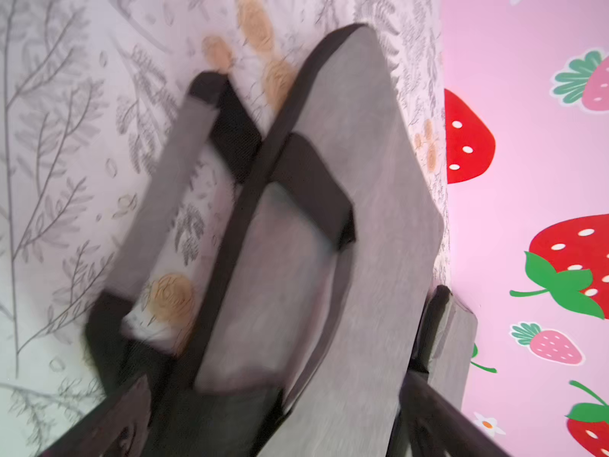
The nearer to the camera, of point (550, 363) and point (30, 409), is point (30, 409).
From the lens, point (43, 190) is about 4.0 in away.
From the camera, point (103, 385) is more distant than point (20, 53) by 0.9 in.
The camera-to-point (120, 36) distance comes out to 4.8 in.
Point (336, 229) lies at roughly 7.2 in from the camera.
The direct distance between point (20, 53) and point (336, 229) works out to 7.0 in.
